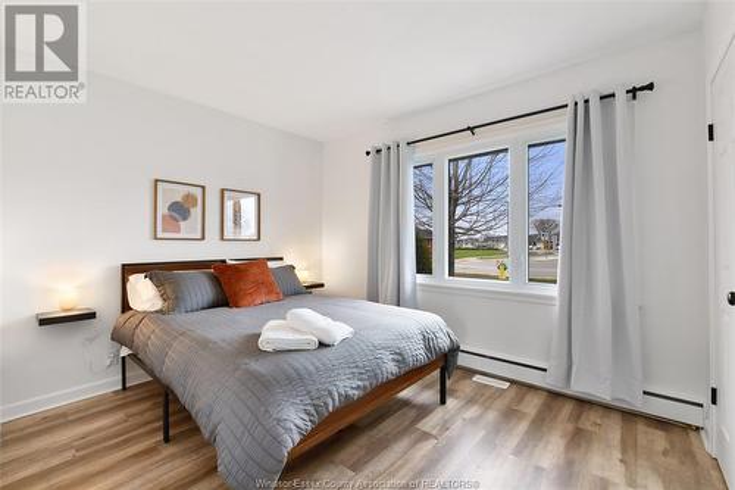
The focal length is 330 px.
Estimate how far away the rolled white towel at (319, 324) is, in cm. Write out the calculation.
Opposite edges: (288, 311), (351, 337)
Real size ≈ 37.4 cm
Size in the image = √((351 − 288)² + (337 − 311)²) = 68 px
Depth = focal length × real size / size in the image = 330 × 37.4 / 68 = 181.5 cm
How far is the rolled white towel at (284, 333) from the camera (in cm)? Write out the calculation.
Opposite edges: (257, 344), (318, 341)
Real size ≈ 31.6 cm
Size in the image = √((318 − 257)² + (344 − 341)²) = 61 px
Depth = focal length × real size / size in the image = 330 × 31.6 / 61 = 171.0 cm
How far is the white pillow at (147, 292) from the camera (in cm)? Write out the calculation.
Opposite edges: (144, 273), (144, 311)
Real size ≈ 29.3 cm
Size in the image = 311 − 273 = 38 px
Depth = focal length × real size / size in the image = 330 × 29.3 / 38 = 254.4 cm
